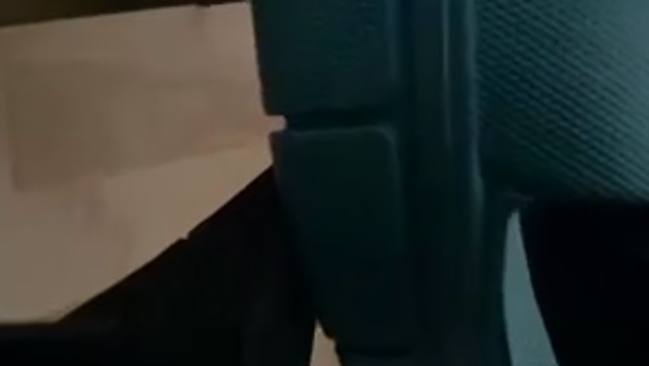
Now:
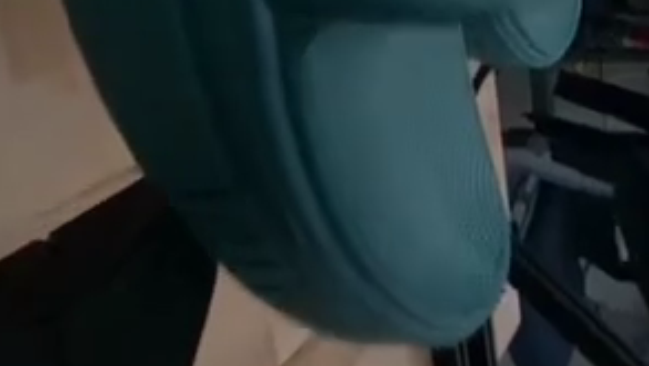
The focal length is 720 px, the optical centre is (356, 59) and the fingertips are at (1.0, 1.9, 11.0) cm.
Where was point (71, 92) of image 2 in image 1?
[69, 206]
